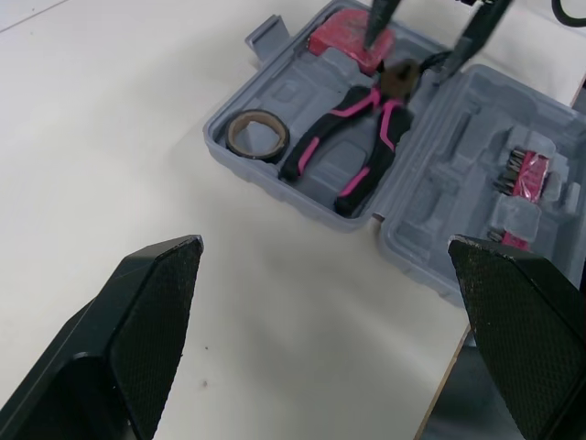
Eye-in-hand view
Tell me how wide the tape roll is.
1: 2.7 cm
2: 4.2 cm
2: 4.2 cm
Work out how far the pliers at x=391, y=92 is from the camera's viewpoint.
1: 26.9 cm
2: 39.6 cm
1: 26.9 cm
Estimate the camera's range to the tape roll.
1: 12.9 cm
2: 47.9 cm
3: 24.9 cm
4: 6.7 cm
3: 24.9 cm
